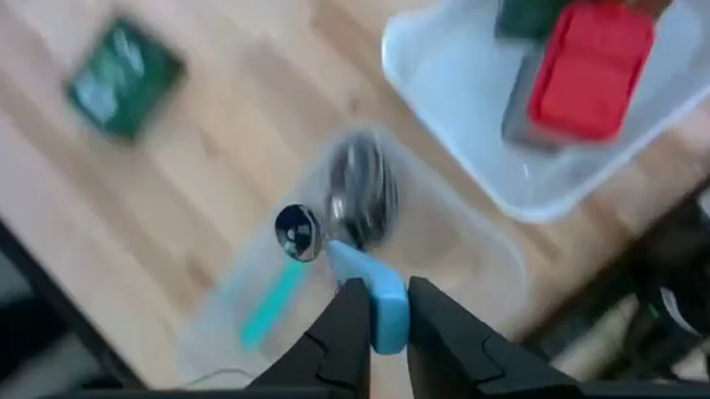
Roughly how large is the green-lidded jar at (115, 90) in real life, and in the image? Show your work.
True size ≈ 8.0 cm
Endpoints: (91, 123), (155, 38)
Size in the image = √((155 − 91)² + (123 − 38)²) = 106 px
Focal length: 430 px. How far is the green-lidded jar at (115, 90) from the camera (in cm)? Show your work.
Depth = focal length × true size ÷ size in the image = 430 × 8.0 ÷ 106 = 32.5 cm
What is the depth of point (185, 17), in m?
0.338
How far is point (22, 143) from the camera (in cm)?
36.6
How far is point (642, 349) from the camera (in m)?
0.280
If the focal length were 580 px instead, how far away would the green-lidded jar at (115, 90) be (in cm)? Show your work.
Depth = focal length × true size ÷ size in the image = 580 × 8.0 ÷ 106 = 43.8 cm
